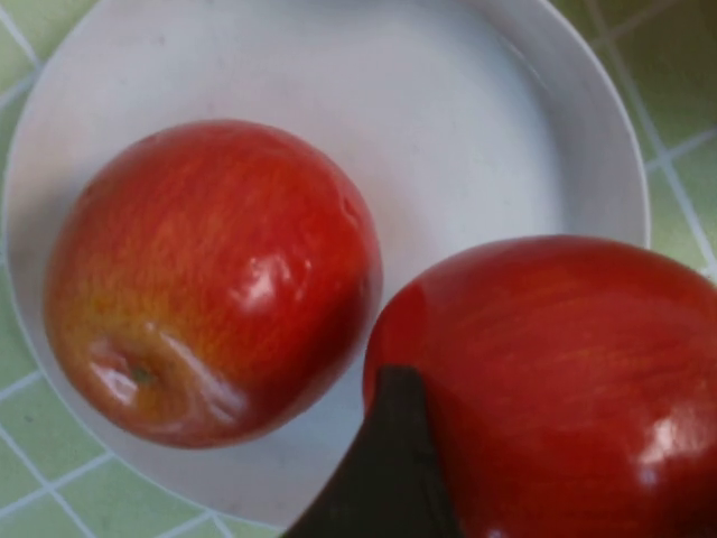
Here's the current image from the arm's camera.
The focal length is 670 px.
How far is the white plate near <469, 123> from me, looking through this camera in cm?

20.1

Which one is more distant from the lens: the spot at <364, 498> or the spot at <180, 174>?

spot at <180, 174>

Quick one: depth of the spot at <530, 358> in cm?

9.7

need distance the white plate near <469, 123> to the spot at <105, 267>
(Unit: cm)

11.2

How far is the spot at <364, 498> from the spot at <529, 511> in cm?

3.1

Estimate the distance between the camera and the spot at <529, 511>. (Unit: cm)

9.2

